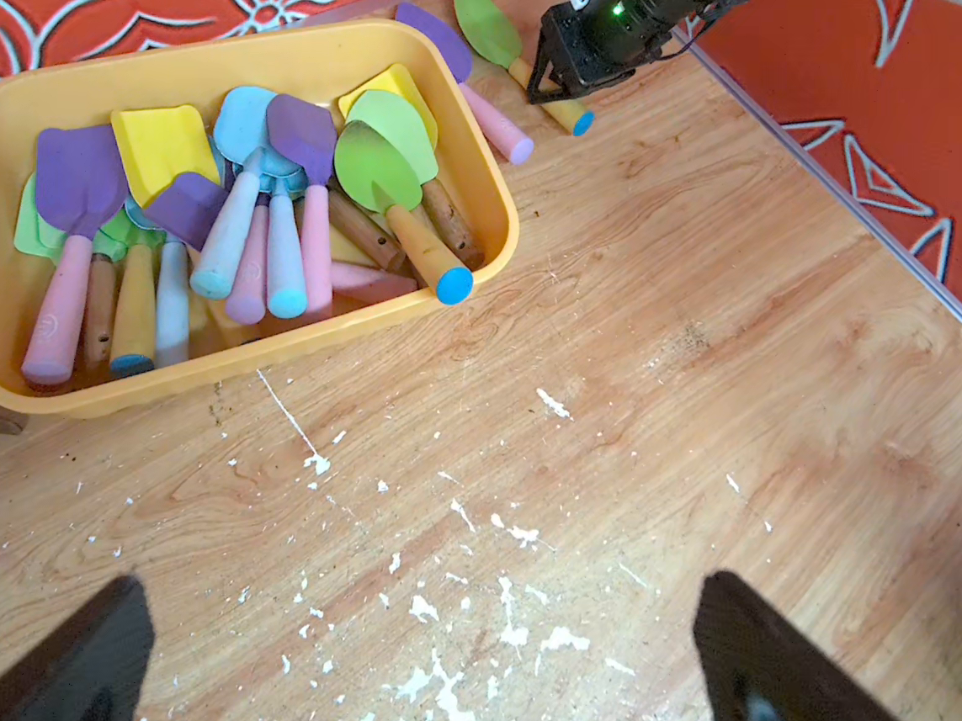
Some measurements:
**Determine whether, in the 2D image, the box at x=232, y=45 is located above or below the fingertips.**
Above

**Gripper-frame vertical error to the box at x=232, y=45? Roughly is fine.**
4 cm up

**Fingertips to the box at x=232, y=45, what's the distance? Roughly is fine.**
Approximately 44 cm

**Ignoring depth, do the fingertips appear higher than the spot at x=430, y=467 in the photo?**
No

